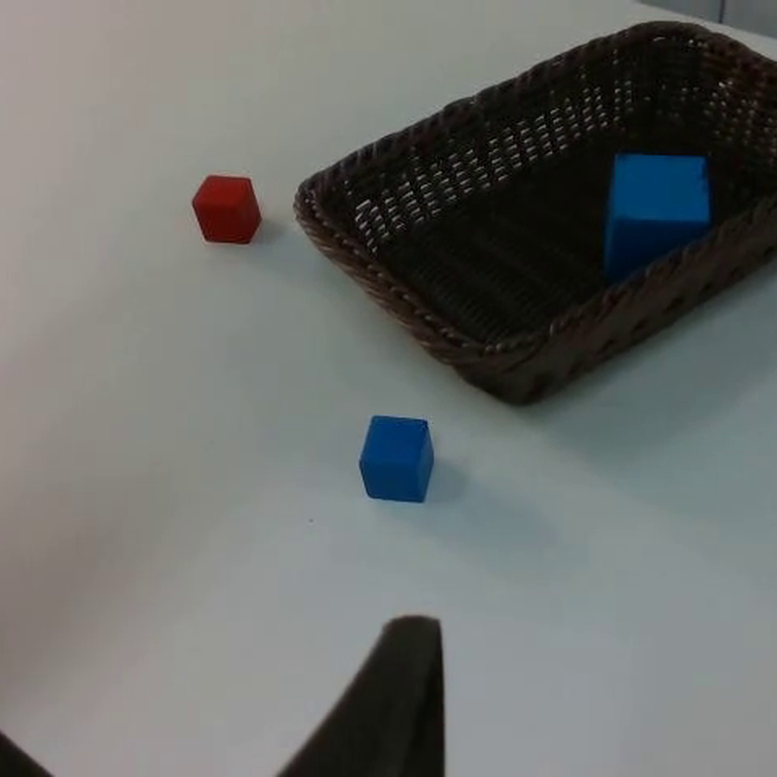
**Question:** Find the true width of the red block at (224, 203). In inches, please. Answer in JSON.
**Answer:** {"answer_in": 1.5}

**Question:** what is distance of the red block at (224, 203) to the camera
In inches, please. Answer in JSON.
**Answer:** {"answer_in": 23.4}

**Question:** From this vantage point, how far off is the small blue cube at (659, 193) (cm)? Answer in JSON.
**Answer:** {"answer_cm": 51.8}

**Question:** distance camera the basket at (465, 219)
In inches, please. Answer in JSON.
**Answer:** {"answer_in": 23.5}

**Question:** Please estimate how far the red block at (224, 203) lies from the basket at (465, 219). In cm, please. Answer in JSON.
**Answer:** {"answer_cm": 14.5}

